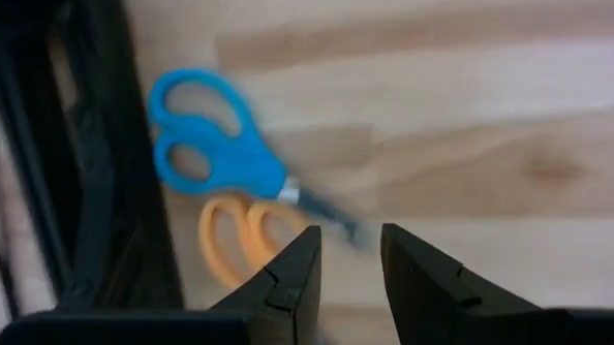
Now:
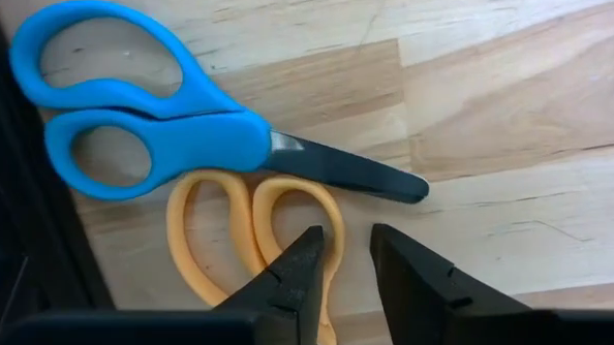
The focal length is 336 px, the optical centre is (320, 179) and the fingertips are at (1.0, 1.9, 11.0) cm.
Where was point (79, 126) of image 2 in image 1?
[177, 142]
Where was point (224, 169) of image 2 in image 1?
[250, 191]
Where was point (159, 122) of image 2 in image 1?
[223, 151]
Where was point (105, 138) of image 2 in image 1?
[189, 151]
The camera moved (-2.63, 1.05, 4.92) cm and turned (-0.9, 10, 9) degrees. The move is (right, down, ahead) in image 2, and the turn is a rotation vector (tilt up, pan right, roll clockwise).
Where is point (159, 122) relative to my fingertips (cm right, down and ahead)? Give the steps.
In image 1: (223, 151)
Lens distortion: small
With the camera's turn undone = (223, 151) rotated by (0.9, -10, -9) degrees = (151, 165)
Disparity in y = 165 − 122 = 43 px
Pixels from centre = 165 − 179 = -14 px
Depth = (focal length × move down − pixels from centre × move ahead) / disparity = (336 × 1.05 − (-14) × 4.92) / 43 = (352.8 − (-68.88)) / 43 = 421.68 / 43 = 9.8 cm
Right of the camera = (x − centre x) × depth / focal length = (159 − 320) × 9.8 / 336 = -4.7 cm
Down from the camera = (y − centre y) × depth / focal length = (122 − 179) × 9.8 / 336 = -1.7 cm
From the fingertips = (right, down, depth) − fingertips = (-4.7, -1.7, 9.8) − (1.0, 1.9, 11.0) = (-5.7, -3.6, -1.2) cm
Is that point where the fingertips would close? no
